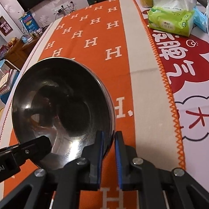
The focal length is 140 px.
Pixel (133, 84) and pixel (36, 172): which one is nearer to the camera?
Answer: pixel (36, 172)
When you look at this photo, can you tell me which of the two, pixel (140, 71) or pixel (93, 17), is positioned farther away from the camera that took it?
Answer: pixel (93, 17)
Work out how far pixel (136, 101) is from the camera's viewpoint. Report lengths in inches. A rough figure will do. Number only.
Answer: 10
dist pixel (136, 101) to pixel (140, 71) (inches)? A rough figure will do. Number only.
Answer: 3
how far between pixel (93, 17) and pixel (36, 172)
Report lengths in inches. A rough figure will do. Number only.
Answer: 26
